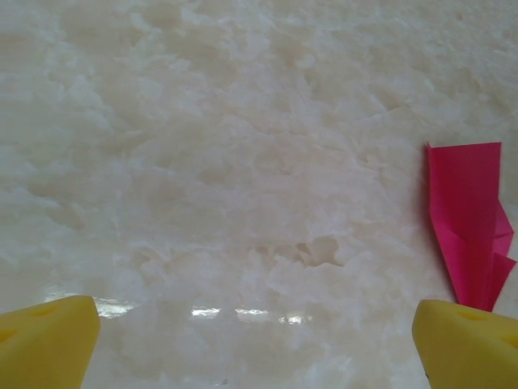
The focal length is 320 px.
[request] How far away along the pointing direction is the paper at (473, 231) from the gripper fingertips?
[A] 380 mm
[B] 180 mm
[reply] B
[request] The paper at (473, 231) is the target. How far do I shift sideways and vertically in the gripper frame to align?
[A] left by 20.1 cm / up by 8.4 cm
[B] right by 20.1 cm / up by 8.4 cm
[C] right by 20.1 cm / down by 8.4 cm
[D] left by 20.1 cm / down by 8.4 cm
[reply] C
